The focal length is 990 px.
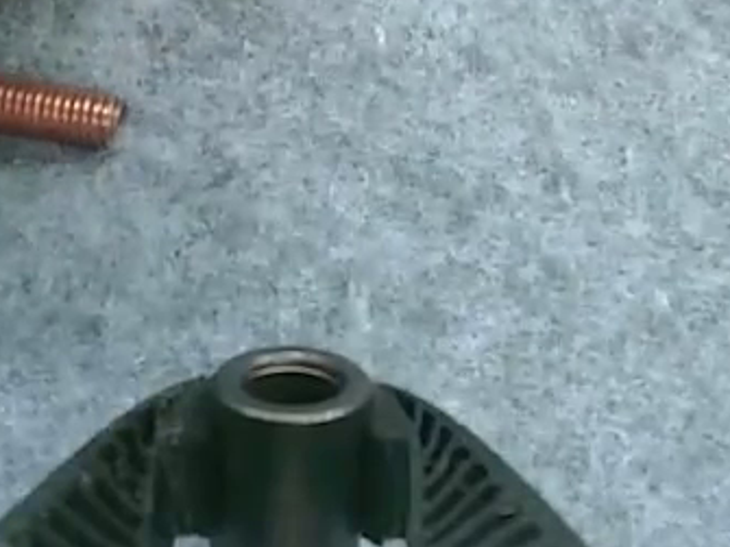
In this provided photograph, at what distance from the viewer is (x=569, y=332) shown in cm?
15.3

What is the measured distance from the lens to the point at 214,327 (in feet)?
0.494

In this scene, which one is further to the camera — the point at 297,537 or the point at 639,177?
the point at 639,177

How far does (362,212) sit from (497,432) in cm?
3.9

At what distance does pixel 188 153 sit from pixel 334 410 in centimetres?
6.0

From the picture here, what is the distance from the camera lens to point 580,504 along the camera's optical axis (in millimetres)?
148

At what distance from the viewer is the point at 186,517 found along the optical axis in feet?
0.369

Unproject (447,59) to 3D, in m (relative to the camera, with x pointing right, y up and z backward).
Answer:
(0.013, 0.035, -0.160)

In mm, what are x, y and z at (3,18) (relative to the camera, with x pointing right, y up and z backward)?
(-59, 41, -160)

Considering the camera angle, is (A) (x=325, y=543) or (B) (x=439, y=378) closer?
(A) (x=325, y=543)

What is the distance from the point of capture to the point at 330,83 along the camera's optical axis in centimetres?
15.9

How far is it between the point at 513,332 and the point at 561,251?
0.015m

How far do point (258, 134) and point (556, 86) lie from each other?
0.161 ft

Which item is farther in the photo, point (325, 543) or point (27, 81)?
point (27, 81)

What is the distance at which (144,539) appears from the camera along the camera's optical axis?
0.322 feet

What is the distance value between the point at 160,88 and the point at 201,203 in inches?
0.81

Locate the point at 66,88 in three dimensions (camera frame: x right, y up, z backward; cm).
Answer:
(-4.6, 2.9, -15.2)

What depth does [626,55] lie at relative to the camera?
6.36 inches

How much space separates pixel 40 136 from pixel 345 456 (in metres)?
0.074

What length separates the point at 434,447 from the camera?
0.374ft

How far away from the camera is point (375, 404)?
11.9 centimetres
